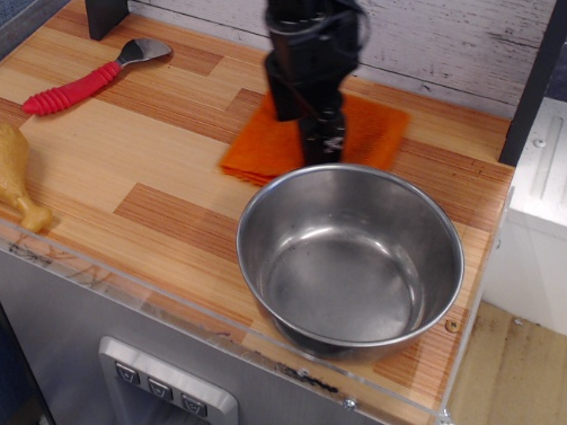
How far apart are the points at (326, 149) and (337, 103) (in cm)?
5.2
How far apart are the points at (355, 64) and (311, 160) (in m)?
0.07
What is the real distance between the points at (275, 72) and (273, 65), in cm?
0.5
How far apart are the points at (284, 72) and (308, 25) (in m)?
0.05
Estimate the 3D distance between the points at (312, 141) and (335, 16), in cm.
8.1
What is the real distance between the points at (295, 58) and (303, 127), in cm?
4.5
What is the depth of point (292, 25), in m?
0.41
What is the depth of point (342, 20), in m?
0.42
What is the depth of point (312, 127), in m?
0.43
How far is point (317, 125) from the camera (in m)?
0.43
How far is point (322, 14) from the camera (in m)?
0.41
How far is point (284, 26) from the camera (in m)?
0.41
